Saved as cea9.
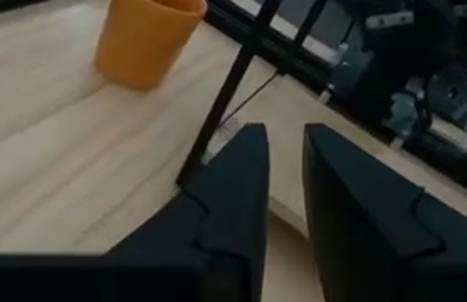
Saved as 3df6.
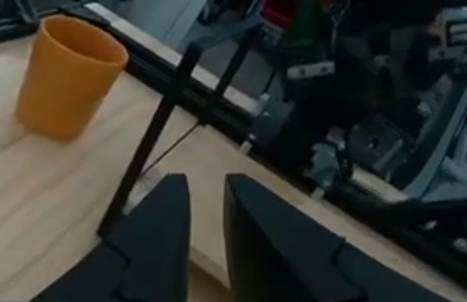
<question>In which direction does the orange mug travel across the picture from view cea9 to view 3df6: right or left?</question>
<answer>Left.</answer>
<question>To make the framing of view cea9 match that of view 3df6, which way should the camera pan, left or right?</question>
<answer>Right.</answer>
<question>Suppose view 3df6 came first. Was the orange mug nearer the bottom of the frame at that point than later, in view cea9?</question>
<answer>Yes.</answer>
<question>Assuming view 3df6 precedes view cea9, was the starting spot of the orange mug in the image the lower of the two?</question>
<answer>Yes.</answer>
